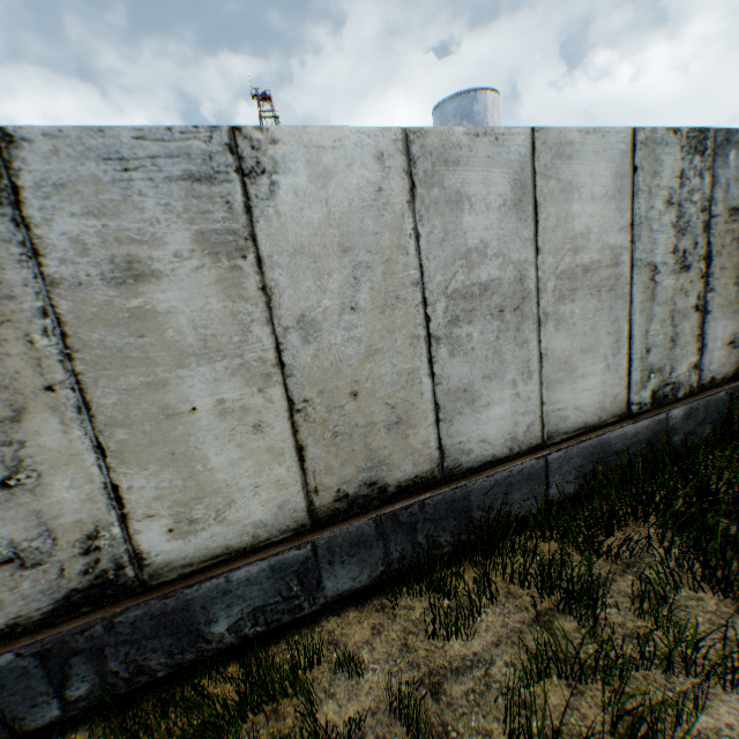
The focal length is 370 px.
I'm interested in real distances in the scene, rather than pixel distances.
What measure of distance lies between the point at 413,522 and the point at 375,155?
3.01 meters

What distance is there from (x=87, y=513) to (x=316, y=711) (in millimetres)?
2019

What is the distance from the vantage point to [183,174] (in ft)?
7.48

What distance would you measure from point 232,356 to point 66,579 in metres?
1.80

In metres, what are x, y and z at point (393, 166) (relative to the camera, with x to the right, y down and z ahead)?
(0.18, -1.50, 2.74)

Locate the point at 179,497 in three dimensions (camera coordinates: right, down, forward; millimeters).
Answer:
(-1331, 894, 2590)

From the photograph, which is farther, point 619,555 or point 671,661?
point 619,555

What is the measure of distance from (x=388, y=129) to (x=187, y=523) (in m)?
3.19

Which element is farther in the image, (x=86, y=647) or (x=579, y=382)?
(x=579, y=382)

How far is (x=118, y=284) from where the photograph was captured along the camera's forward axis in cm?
226

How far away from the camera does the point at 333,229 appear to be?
2.66m

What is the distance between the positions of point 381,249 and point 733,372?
5106 mm

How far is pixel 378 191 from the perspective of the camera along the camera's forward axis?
273 centimetres

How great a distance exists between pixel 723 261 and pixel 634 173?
1.83 meters

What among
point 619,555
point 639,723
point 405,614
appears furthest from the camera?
point 619,555

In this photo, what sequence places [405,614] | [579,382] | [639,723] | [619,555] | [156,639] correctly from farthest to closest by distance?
[579,382]
[619,555]
[405,614]
[156,639]
[639,723]

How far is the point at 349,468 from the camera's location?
3.03 m

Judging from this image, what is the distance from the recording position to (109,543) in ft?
8.13

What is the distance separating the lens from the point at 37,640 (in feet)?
7.83

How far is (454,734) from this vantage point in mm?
2258

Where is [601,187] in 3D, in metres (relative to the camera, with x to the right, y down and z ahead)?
(2.18, -1.71, 3.48)

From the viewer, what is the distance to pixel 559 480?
153 inches

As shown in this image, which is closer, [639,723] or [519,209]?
[639,723]
